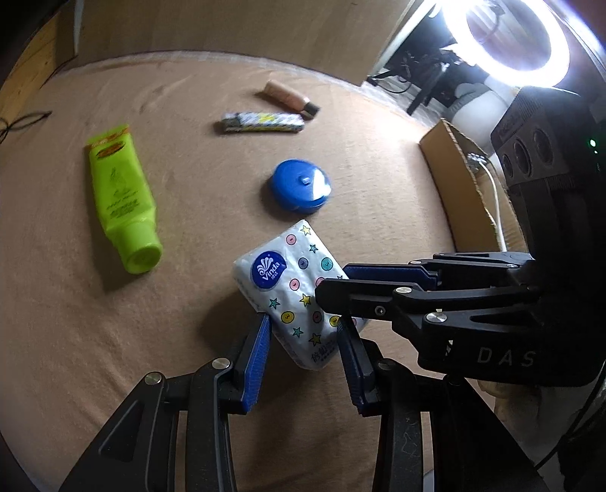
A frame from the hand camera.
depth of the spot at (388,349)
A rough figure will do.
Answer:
7 inches
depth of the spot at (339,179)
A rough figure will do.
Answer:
9 inches
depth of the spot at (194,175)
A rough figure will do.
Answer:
6 inches
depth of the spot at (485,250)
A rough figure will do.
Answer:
8 inches
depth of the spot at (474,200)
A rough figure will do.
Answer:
9 inches
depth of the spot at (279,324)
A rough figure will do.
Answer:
5 inches
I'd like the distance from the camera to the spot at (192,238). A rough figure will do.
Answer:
6 inches
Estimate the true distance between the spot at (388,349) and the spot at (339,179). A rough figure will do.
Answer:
6 inches
